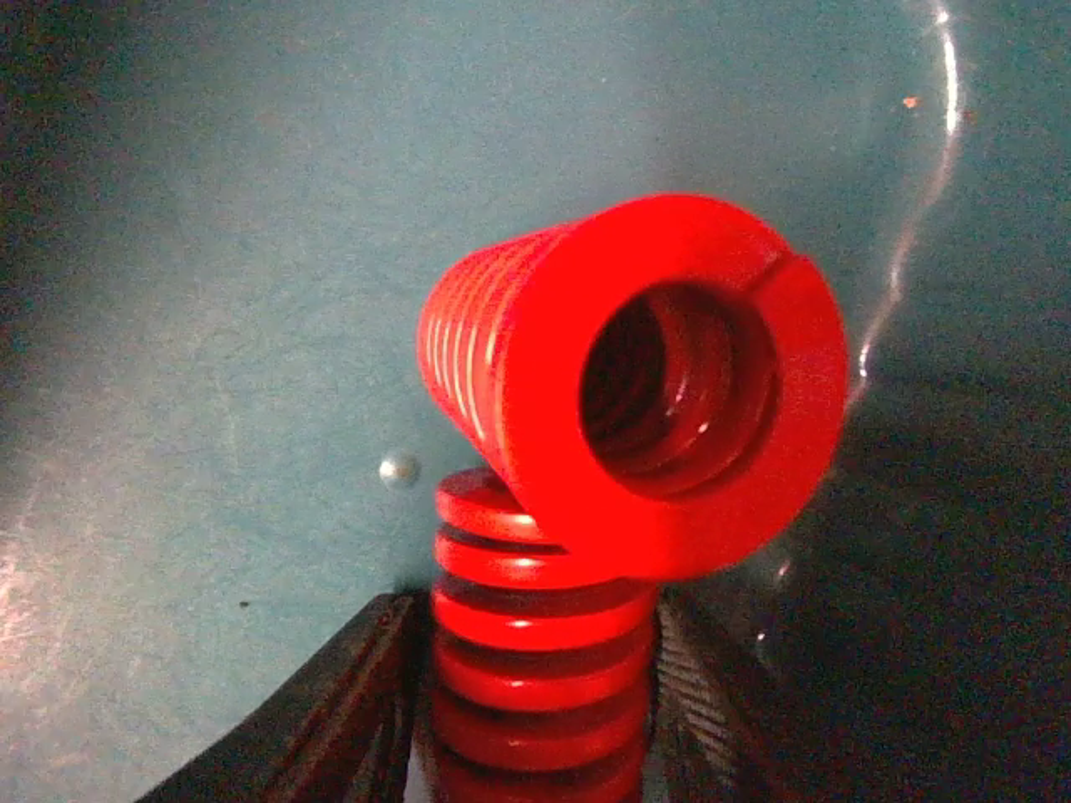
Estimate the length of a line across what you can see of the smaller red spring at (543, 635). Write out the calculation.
Real size ~ 2.8 cm
Opposite edges: (435, 635), (653, 635)
Size in the image = 653 - 435 = 218 px
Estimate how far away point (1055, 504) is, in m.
0.082
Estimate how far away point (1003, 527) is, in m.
0.086
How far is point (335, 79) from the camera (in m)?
0.087
